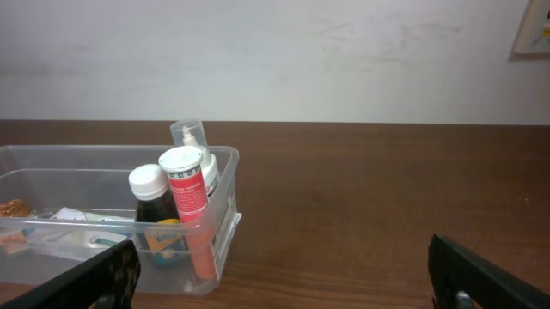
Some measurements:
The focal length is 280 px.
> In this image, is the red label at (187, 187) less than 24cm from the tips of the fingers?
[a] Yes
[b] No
a
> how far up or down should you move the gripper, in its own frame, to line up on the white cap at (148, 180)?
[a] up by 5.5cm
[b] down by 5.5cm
b
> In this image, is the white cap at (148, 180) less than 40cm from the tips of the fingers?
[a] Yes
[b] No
a
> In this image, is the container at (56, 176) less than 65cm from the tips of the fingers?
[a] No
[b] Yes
b
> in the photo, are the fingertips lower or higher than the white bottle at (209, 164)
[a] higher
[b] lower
b
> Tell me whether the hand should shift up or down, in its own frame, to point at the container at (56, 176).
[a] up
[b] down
b
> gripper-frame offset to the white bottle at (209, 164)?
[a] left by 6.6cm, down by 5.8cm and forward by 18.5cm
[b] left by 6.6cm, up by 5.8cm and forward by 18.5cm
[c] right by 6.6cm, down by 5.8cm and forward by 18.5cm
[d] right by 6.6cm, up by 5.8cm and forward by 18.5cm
a
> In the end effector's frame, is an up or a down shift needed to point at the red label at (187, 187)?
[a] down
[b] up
a
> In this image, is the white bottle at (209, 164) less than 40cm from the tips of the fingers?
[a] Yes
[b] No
a
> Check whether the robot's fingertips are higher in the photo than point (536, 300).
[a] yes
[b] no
a
